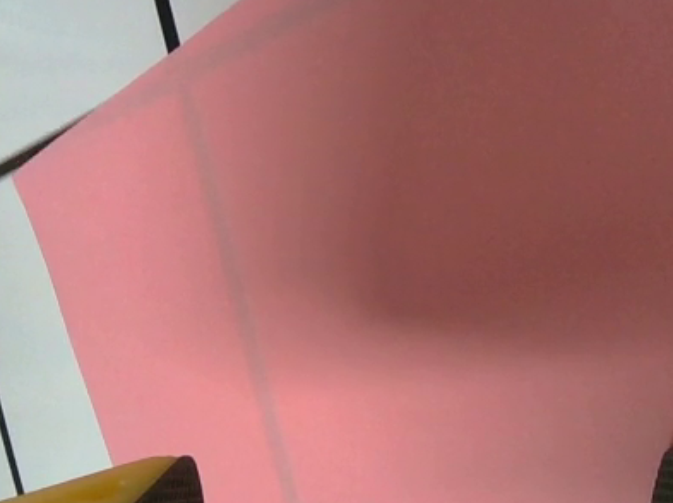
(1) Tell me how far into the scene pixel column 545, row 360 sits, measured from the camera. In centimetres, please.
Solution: About 9.8 cm
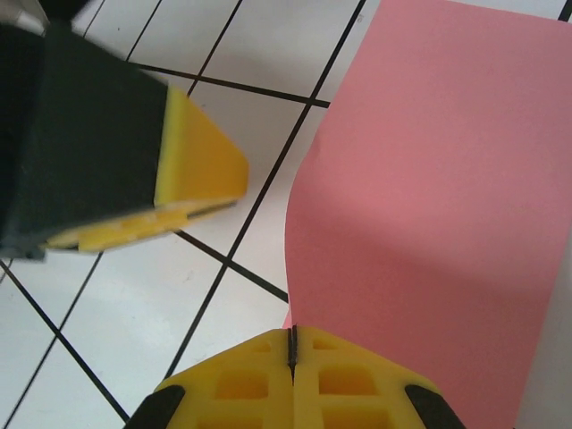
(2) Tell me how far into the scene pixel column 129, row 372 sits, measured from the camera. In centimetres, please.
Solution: About 19.8 cm
